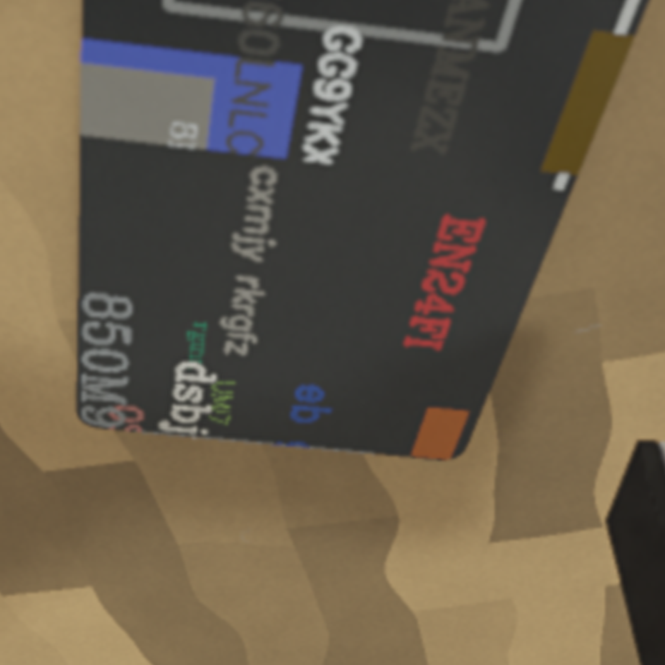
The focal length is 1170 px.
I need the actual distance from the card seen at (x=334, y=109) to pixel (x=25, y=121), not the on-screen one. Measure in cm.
3.3
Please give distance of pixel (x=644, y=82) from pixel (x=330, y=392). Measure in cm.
5.7
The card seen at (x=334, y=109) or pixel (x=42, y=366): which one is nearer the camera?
card seen at (x=334, y=109)
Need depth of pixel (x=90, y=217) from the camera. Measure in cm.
13.2
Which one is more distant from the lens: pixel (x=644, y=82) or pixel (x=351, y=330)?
pixel (x=351, y=330)
